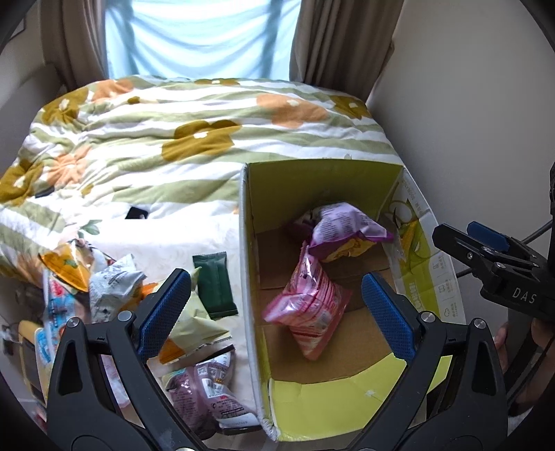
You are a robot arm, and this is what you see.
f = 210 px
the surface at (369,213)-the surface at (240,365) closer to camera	the surface at (240,365)
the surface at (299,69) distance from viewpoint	1.06 m
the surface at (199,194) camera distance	0.57 m
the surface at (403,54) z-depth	0.78 m
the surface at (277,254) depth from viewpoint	0.32 m
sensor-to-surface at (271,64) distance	1.15 m
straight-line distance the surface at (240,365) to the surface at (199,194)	0.46 m
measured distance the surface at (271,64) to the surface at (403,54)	0.83 m
